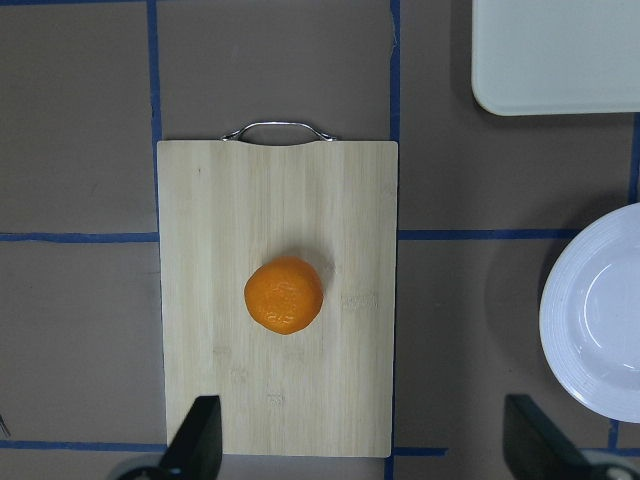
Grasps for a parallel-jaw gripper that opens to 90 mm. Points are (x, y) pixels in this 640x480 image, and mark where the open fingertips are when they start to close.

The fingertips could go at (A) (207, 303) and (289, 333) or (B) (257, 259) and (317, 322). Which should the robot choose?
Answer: B

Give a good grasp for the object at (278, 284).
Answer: [[243, 270], [327, 316]]

